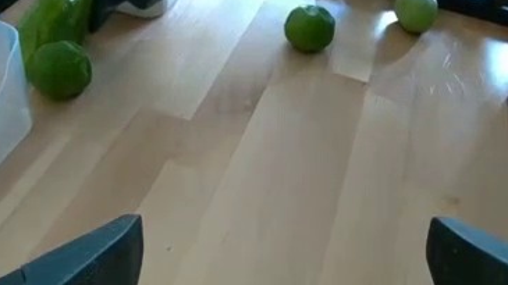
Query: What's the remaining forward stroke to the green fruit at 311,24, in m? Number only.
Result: 0.38
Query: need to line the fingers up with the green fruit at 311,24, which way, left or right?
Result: right
